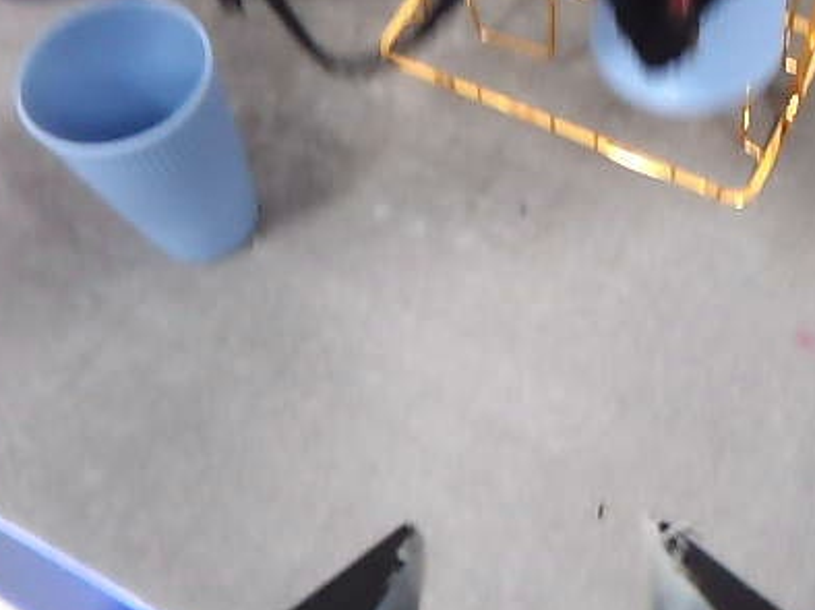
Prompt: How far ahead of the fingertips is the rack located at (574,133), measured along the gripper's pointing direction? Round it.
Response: 40 centimetres ahead.

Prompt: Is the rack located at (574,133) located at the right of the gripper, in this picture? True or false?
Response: True.

